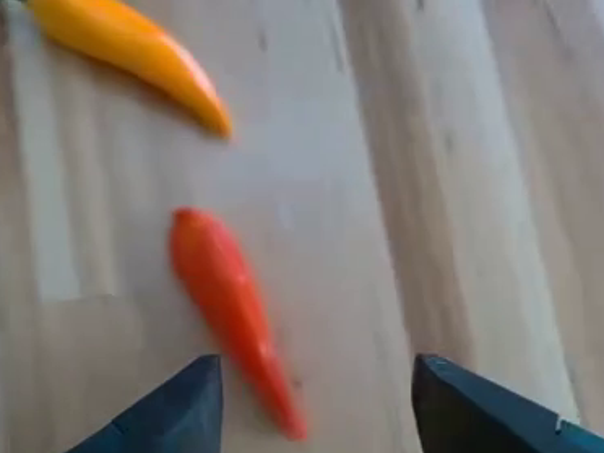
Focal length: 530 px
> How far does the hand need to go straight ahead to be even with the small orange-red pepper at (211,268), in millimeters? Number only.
22
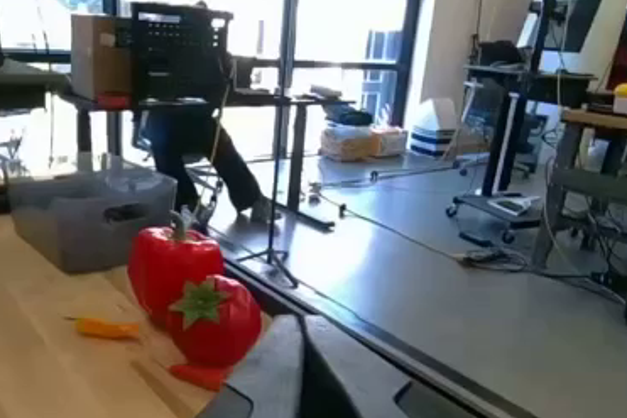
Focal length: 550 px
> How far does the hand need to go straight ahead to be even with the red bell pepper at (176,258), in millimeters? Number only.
322
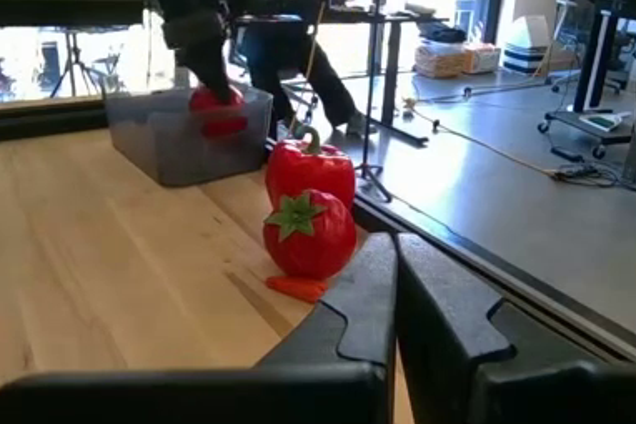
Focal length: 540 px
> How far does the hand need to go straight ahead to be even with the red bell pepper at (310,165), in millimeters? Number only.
323
